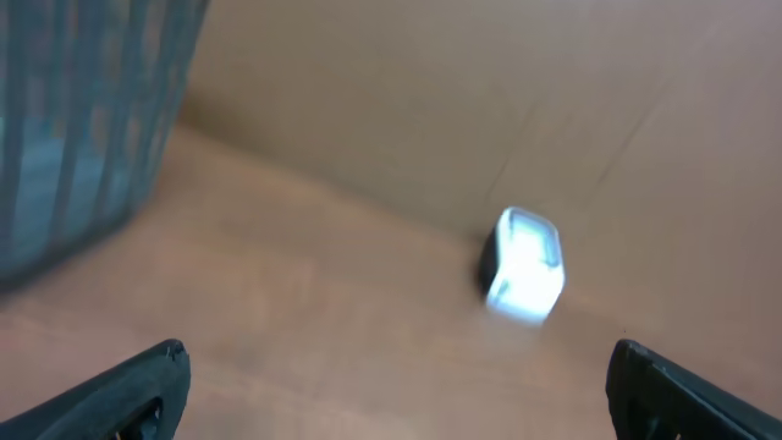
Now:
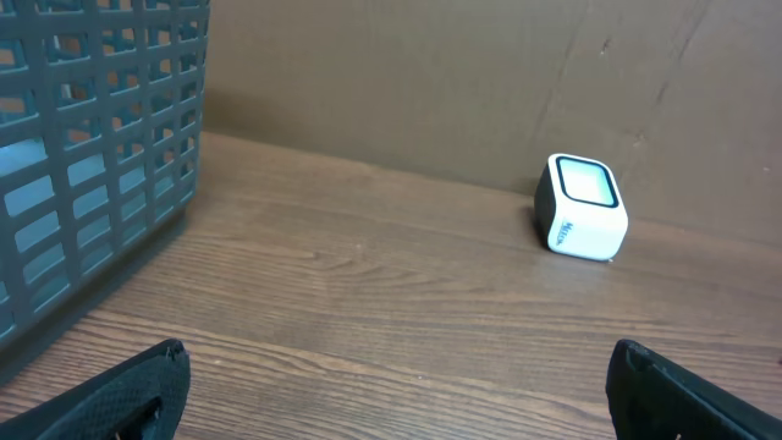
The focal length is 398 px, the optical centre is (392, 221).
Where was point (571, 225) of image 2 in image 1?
[511, 281]
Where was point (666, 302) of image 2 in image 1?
[584, 368]
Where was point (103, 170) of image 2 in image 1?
[59, 157]
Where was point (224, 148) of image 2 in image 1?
[185, 149]
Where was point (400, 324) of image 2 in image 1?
[337, 358]
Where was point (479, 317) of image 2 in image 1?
[414, 361]
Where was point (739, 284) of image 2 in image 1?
hidden
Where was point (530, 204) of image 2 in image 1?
[478, 253]
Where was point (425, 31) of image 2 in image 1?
[406, 79]
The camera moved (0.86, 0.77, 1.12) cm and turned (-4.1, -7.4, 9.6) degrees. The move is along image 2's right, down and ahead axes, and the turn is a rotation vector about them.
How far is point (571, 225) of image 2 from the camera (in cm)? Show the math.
In image 1: (511, 281)
Lens distortion: small
Corrected for the turn = (511, 281) rotated by (4.1, 7.4, -9.6) degrees = (575, 229)
Parallax in x = 575 - 571 = 4 px, too small to triangulate
Estimated depth: about 46.1 cm
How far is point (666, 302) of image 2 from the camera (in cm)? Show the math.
In image 1: (584, 368)
Lens distortion: small
Corrected for the turn = (584, 368) rotated by (4.1, 7.4, -9.6) degrees = (668, 307)
Parallax in y = 307 - 302 = 5 px, too small to triangulate
Estimated depth: about 43.7 cm
